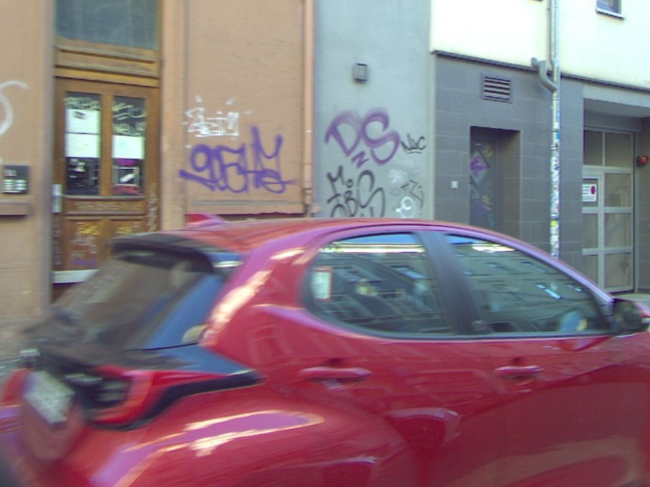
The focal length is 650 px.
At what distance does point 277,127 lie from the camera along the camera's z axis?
22.9ft

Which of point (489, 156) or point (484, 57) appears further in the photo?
point (489, 156)

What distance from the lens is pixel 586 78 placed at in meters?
10.4

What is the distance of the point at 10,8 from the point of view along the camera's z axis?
5.20 metres

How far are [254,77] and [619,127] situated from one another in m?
8.59

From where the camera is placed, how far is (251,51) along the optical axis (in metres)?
6.69

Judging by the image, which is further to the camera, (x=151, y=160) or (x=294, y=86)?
(x=294, y=86)

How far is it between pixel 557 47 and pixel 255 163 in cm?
557

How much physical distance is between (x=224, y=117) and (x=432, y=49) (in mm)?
3185

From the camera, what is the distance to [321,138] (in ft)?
24.5

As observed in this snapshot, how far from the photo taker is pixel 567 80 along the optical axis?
10.1 m

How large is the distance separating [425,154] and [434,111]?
55 centimetres

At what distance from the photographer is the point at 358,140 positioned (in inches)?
306

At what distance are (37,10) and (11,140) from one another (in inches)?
44.4

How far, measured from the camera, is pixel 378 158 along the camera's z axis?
799cm

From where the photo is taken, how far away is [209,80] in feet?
21.0

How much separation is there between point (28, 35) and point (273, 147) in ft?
8.81

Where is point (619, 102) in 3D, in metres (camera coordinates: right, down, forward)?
(4.92, -2.29, 11.42)

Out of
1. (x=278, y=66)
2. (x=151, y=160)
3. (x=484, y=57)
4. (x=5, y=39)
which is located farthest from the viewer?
(x=484, y=57)

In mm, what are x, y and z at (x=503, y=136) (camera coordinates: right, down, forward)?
(2522, -1479, 9550)

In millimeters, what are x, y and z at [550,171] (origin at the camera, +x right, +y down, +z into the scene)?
(3181, -1005, 9638)

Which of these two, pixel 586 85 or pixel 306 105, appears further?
pixel 586 85

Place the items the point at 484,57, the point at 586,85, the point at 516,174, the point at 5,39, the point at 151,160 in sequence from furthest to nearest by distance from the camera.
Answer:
the point at 586,85
the point at 516,174
the point at 484,57
the point at 151,160
the point at 5,39
